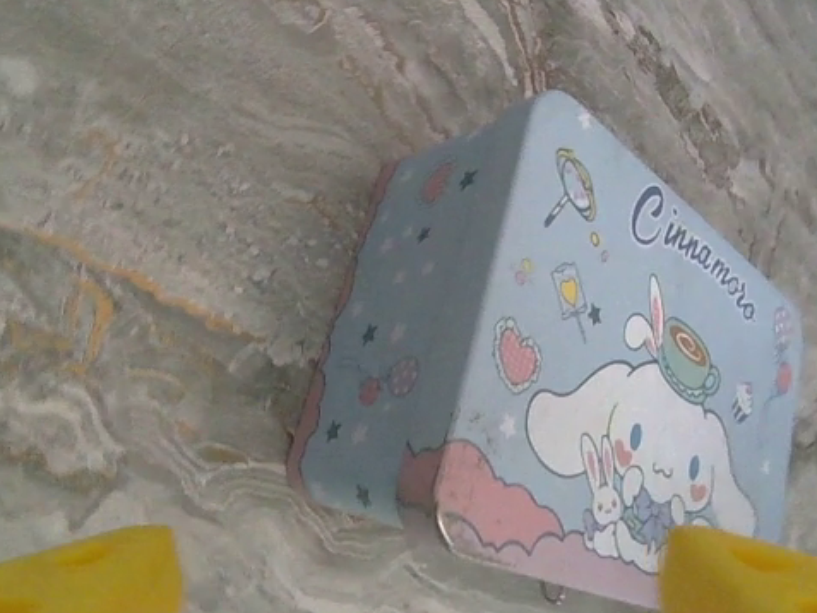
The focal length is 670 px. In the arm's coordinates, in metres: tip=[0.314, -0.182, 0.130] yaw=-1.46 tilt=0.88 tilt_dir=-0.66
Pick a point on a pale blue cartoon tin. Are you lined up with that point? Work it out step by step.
Pale blue cartoon tin: pixel (559, 368)
Going straight down, the gripper lands at: (144, 488)
Gap right in the image ≈ 0.083 m
Gap up in the image ≈ 0.032 m
Image right, in the arm's axes = (cos(yaw), sin(yaw)) = (cos(-1.46), sin(-1.46)) = (0.111, -0.994)
Image up, in the arm's axes = (-sin(yaw), cos(yaw)) = (0.994, 0.111)
Move = gap right · image right + gap up · image up = 0.083 · (0.111, -0.994) + 0.032 · (0.994, 0.111) = (0.041, -0.079) m
Goal = tip + move = (0.314, -0.182) + (0.041, -0.079) = (0.355, -0.261) m
Length of the move = √(0.041² + (-0.079)²) = 0.089 m
Lined up (within 0.02 m)? 0.089 ≥ 0.02, so no
